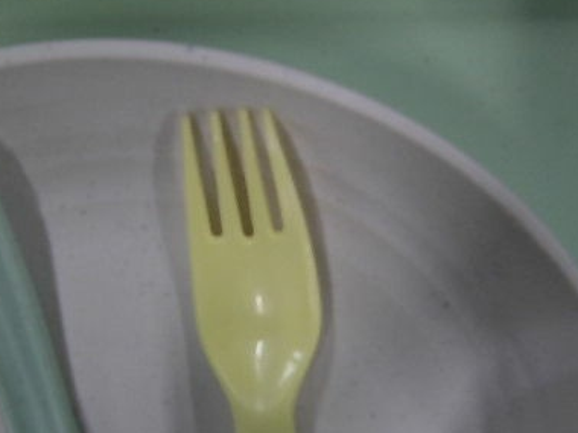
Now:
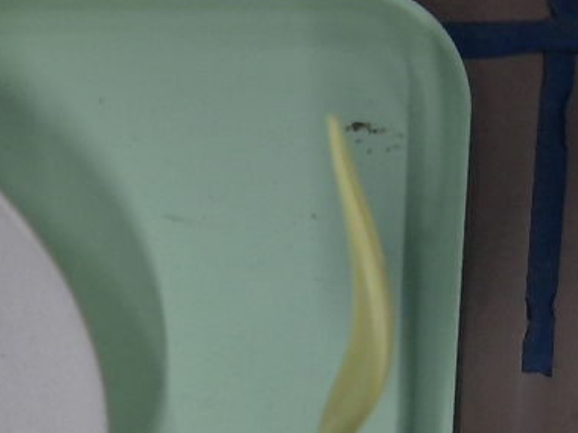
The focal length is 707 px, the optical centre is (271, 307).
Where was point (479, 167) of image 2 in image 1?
out of view
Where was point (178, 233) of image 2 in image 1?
out of view
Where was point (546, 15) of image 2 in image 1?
out of view
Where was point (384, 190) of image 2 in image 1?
out of view
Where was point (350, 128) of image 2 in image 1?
out of view
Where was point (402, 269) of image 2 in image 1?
out of view
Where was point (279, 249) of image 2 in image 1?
out of view
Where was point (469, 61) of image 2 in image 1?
out of view
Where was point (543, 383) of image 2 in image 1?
out of view
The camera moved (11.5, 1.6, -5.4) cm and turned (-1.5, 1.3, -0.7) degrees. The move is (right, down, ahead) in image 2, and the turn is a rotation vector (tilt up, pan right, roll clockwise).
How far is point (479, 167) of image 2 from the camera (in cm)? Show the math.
In image 1: out of view, so can't triangulate
Depth by eye ≈ 21.2 cm
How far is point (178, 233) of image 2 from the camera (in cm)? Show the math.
In image 1: out of view, so can't triangulate
Depth by eye ≈ 20.9 cm
